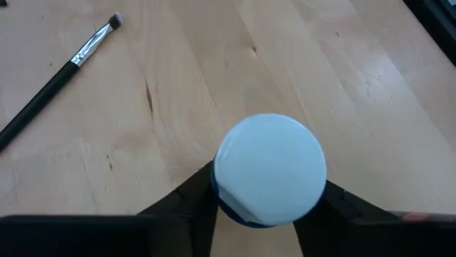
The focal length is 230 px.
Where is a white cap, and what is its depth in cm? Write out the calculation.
Pixel: (269, 164)
Edge pixels: (233, 211), (307, 129)
Size in pixels = √((307 - 233)² + (211 - 129)²) = 110 px
Actual size ≈ 2.6 cm
Distance = focal length · actual size / size in pixels = 230 · 2.6 / 110 = 5.4 cm
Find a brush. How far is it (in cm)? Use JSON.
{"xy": [60, 78], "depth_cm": 16.5}
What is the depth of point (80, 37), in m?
0.182
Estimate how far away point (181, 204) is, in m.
0.064
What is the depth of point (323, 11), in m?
0.196
